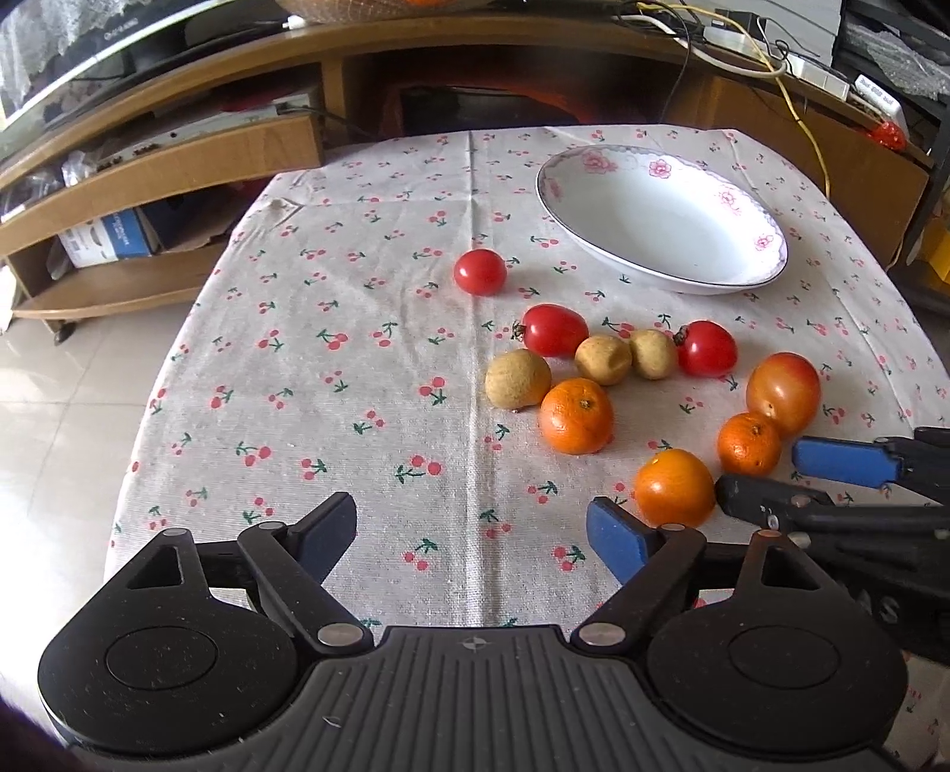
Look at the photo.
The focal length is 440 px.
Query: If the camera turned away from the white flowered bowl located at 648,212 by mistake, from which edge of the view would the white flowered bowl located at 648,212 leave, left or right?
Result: right
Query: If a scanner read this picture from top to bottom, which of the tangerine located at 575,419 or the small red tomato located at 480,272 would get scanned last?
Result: the tangerine
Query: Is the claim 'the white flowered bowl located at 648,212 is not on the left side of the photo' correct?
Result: yes
